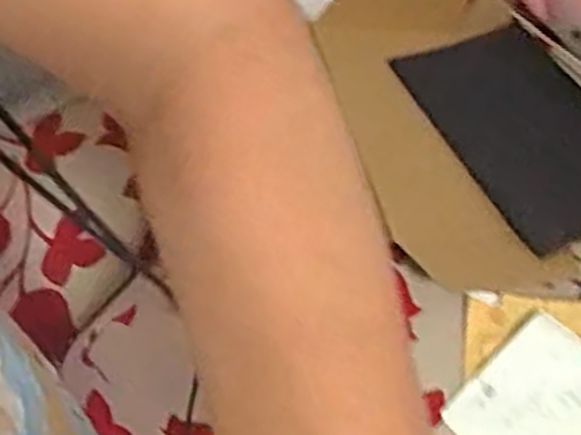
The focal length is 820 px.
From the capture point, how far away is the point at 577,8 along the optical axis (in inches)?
44.46

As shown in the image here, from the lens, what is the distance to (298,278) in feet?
0.743

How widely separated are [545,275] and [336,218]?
0.838 meters

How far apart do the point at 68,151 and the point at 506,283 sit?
1.974ft

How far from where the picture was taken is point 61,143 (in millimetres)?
1117

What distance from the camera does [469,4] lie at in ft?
3.732

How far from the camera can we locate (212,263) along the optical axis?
240 mm

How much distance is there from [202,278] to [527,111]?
1101 mm

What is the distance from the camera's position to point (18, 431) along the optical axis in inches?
21.75

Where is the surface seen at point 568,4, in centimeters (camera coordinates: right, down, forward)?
(38.7, -29.8, 113.6)

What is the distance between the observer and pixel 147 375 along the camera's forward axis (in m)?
0.976

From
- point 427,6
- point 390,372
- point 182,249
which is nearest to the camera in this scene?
point 390,372

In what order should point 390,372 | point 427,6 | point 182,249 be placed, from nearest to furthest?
1. point 390,372
2. point 182,249
3. point 427,6

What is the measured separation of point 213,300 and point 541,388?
31.16 inches

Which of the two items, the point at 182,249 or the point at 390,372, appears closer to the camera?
the point at 390,372

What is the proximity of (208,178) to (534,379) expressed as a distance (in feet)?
2.646

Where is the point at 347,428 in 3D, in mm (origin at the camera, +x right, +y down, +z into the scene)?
(15, 55, 217)

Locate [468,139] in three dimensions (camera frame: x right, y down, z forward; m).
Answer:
(0.289, -0.129, 1.331)

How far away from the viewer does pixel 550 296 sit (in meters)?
1.004

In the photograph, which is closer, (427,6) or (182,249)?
(182,249)

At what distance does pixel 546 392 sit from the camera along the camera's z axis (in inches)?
37.29

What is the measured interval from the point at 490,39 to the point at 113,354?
75.5 cm
